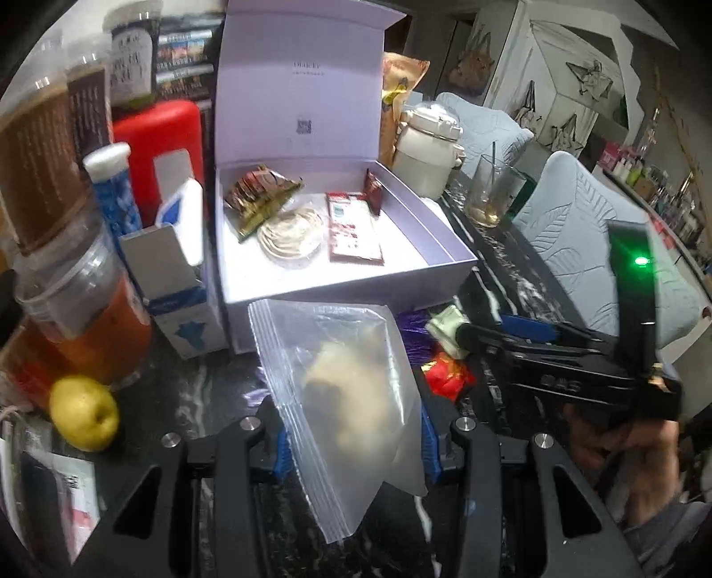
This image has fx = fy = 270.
From the lens, the spot at pixel (143,348) is about 0.156 m away.
From the lens, the spot at pixel (431,441) is about 0.073 m away.
From the lens, the spot at pixel (126,218) is about 0.128 m away.
From the lens, the spot at pixel (264,251) is about 0.267 m away.
From the lens, the spot at pixel (213,162) is about 0.275 m away.
From the lens, the spot at pixel (298,390) is about 0.092 m away.
From the look of it, the spot at pixel (189,198) is 0.166 m from the camera.
